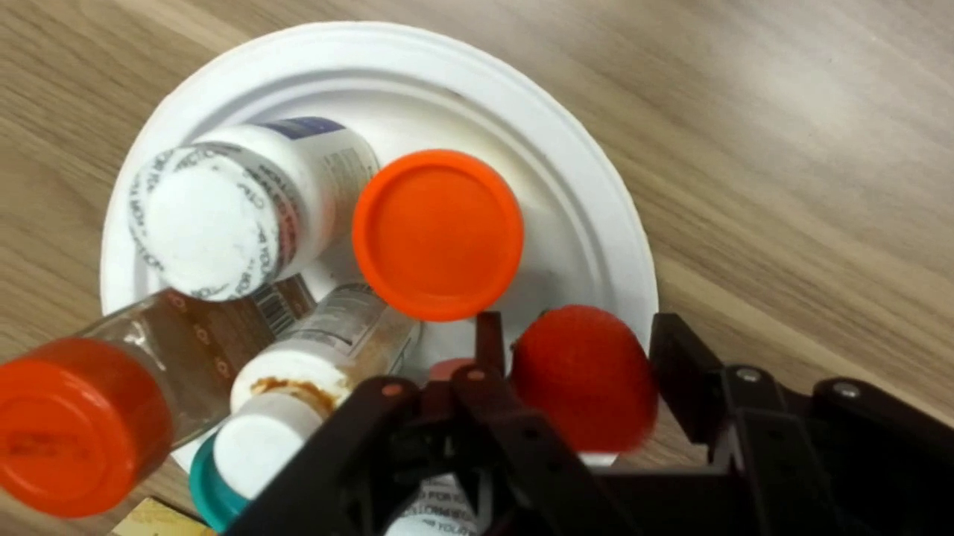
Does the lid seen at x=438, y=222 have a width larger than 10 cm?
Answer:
No.
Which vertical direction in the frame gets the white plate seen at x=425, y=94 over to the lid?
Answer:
Down.
